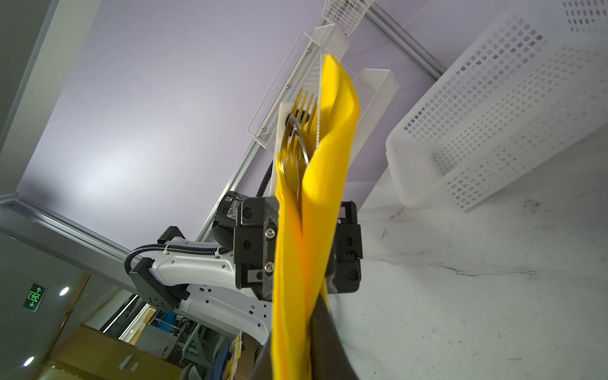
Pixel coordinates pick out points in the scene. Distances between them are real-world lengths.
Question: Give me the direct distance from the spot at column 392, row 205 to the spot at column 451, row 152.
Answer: 174 millimetres

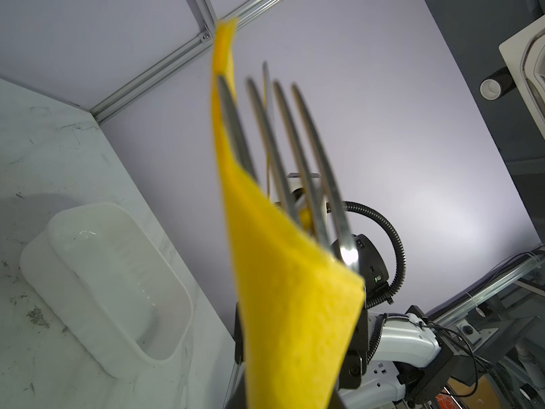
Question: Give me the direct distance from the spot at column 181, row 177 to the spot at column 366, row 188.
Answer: 551 millimetres

